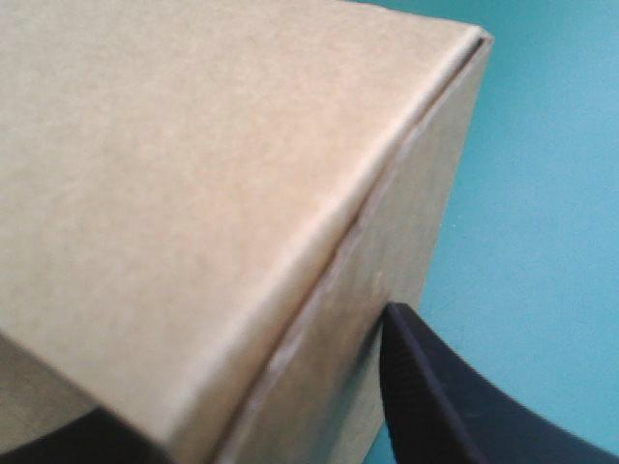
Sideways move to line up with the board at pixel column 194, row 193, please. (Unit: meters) left: 0.018
